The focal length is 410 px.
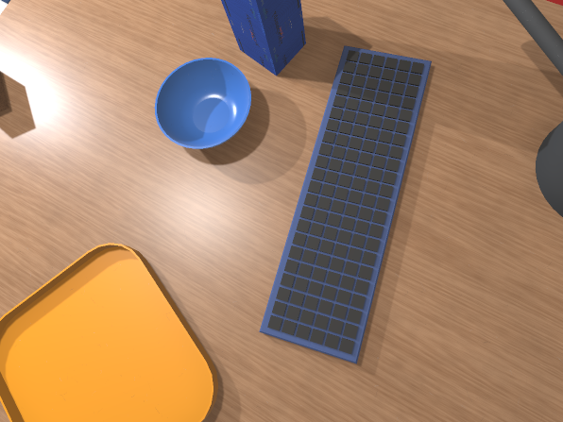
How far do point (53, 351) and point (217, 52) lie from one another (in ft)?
1.667

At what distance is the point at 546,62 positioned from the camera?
577 millimetres

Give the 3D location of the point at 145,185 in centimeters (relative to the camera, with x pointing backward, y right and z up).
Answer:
(-61.9, -20.7, 3.9)

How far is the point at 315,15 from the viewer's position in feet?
2.117

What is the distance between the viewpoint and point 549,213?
0.531 m

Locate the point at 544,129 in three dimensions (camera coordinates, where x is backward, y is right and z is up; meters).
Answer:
(-0.556, 0.361, 0.112)

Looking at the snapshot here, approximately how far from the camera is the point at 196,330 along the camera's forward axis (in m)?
0.559

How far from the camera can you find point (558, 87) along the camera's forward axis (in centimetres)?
56.7

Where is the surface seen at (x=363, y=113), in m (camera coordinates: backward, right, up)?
(-0.579, 0.116, 0.139)

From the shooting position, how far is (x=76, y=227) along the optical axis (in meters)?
0.618

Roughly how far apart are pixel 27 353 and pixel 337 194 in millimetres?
490

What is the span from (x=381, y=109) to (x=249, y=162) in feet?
0.667

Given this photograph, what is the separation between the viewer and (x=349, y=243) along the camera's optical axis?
0.544 metres

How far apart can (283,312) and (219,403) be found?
14.5cm

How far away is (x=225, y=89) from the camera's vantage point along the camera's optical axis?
626 millimetres

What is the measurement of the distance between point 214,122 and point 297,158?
140 millimetres

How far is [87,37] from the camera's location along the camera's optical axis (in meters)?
0.696
